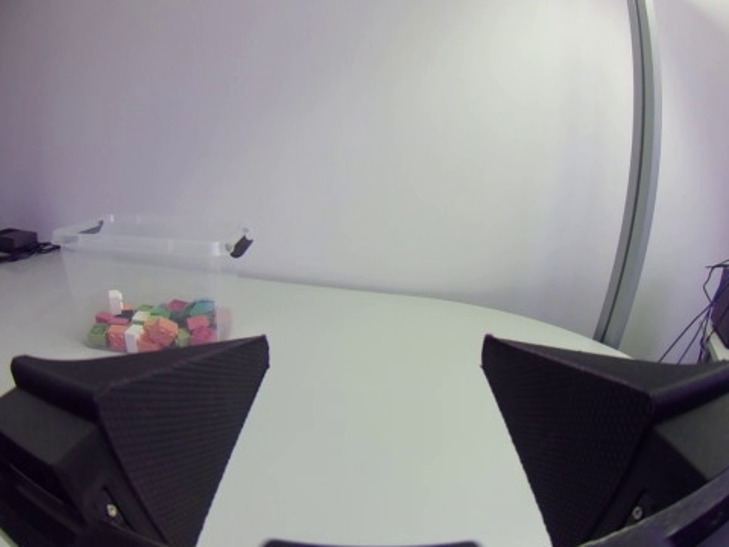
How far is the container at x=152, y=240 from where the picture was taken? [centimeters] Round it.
Roughly 35 centimeters

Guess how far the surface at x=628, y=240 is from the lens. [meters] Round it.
Roughly 0.56 meters

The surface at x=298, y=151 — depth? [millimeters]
Roughly 744 millimeters

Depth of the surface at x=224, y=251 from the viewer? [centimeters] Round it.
Roughly 38 centimeters

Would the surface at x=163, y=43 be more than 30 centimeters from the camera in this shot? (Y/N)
Y

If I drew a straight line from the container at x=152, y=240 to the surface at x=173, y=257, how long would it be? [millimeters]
Roughly 34 millimeters

